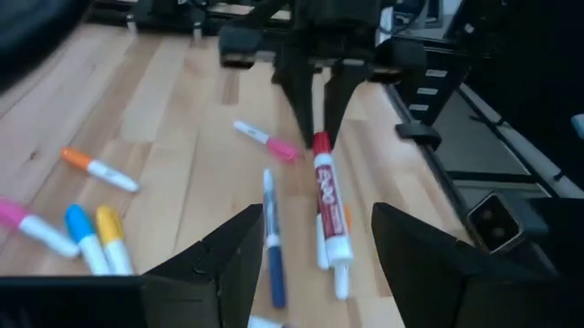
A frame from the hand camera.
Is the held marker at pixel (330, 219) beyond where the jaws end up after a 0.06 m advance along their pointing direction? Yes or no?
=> yes
